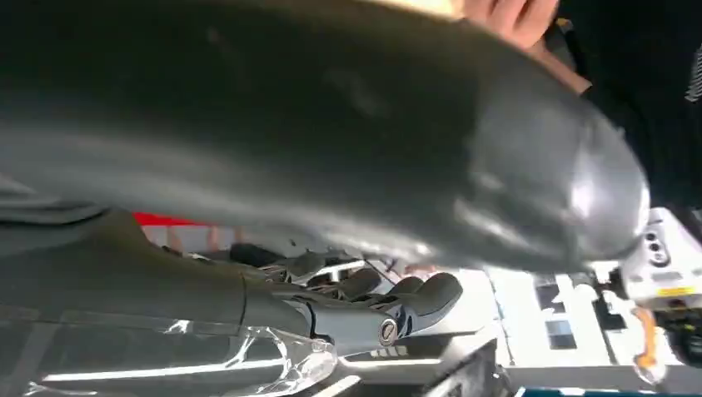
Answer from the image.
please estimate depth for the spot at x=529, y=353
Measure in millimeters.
about 5070 millimeters
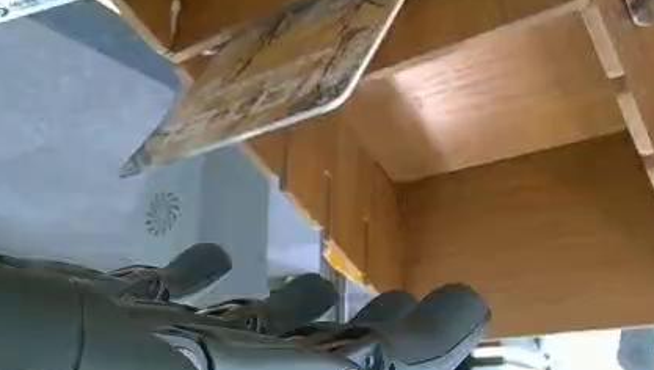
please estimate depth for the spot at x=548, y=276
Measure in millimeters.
about 225 millimeters
